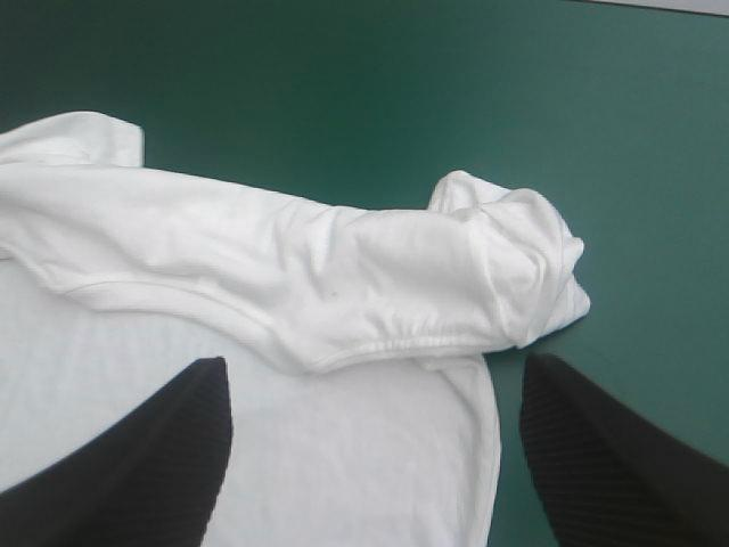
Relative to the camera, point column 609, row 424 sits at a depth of 8.8 centimeters.
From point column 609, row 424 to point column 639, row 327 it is 25.9 centimeters.
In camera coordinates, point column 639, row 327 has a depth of 31.9 centimeters.
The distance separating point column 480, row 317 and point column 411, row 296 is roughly 4.3 centimeters.
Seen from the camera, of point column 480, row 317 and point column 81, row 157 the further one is point column 81, row 157.
